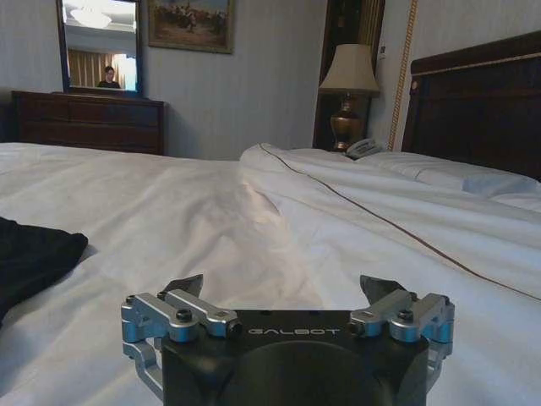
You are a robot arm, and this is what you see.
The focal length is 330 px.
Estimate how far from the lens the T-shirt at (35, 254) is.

Around 18.0 inches

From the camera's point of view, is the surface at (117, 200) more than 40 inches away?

No

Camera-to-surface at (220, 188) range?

Around 35.0 inches

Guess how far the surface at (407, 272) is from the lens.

Around 13.8 inches

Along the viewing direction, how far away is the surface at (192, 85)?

Around 128.0 inches

